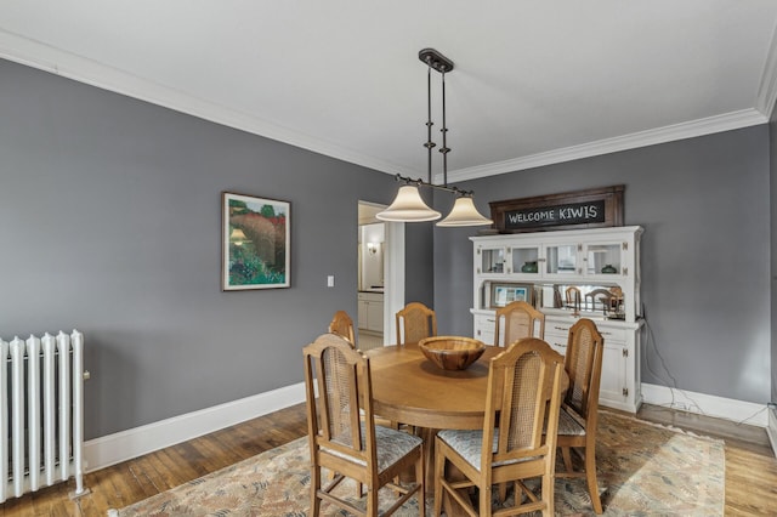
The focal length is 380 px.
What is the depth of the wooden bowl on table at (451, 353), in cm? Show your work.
Edges: (418, 346), (485, 346)
Physical size: about 38.5 cm
Size in the image = 485 - 418 = 67 px
Depth = focal length * physical size / size in the image = 380 * 38.5 / 67 = 218.4 cm
